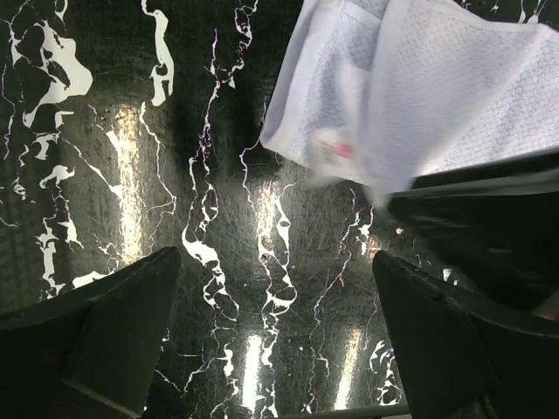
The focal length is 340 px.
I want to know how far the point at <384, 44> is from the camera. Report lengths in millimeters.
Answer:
219 millimeters.
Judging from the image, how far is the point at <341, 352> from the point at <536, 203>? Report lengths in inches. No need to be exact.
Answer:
9 inches.
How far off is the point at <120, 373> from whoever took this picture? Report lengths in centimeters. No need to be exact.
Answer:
9 centimeters.
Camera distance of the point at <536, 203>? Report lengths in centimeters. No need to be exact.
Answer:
13 centimeters.
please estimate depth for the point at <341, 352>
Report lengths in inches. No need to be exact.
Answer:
12 inches.
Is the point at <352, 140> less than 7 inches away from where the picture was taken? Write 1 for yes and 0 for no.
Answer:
0
